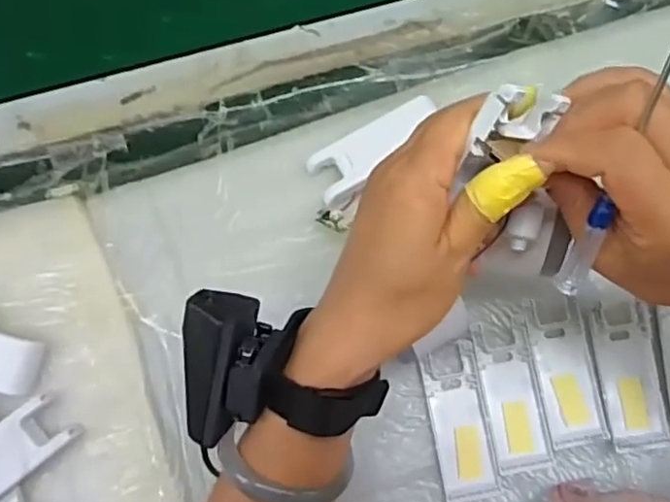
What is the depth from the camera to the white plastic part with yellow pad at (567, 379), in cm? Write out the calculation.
Edge pixels: (549, 294), (581, 444)
Real span across the view ≈ 10.7 cm
Span in the image = √((581 − 549)² + (444 − 294)²) = 153 px
Focal length ≈ 620 px
Depth = focal length × real span ÷ span in the image = 620 × 10.7 ÷ 153 = 43.4 cm
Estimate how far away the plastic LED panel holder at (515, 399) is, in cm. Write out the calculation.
Edge pixels: (489, 302), (527, 471)
Real span across the view ≈ 12.0 cm
Span in the image = √((527 − 489)² + (471 − 302)²) = 173 px
Depth = focal length × real span ÷ span in the image = 620 × 12.0 ÷ 173 = 43.0 cm
